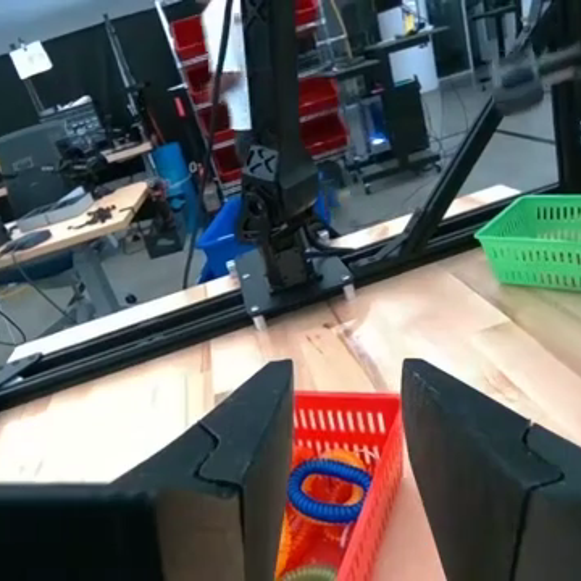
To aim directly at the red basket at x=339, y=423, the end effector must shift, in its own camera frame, down.
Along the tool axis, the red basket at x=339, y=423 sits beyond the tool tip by 19.9 centimetres.
